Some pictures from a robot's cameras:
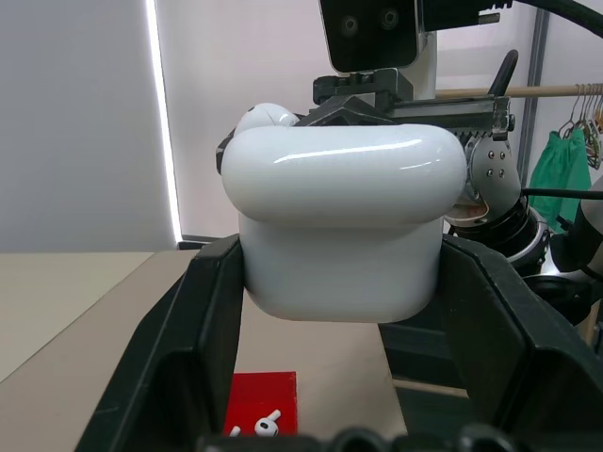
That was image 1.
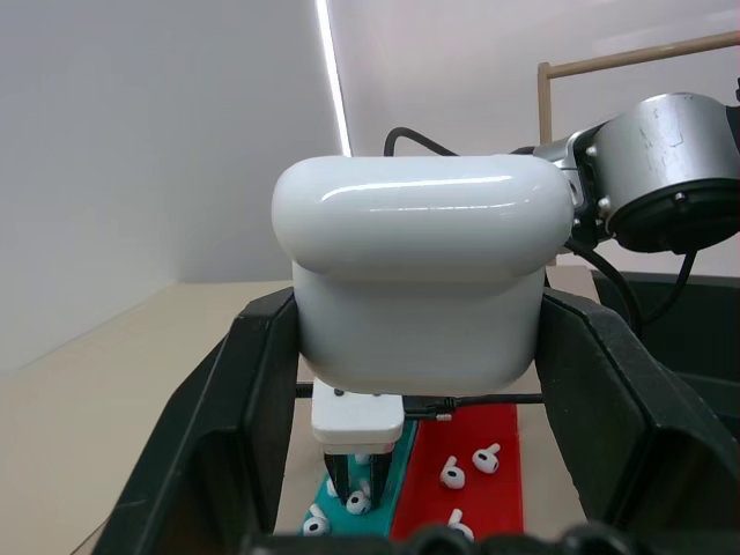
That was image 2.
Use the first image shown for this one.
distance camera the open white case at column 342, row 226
3.2 inches

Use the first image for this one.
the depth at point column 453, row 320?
3.3 inches

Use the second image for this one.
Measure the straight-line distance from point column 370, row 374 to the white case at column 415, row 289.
0.8 inches

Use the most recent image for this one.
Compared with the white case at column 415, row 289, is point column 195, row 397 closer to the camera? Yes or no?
Yes

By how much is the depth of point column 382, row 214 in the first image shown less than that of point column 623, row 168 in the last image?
6.0 inches

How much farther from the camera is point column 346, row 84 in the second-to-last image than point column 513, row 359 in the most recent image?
2.3 inches

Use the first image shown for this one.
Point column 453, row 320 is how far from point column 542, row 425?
1.0 inches

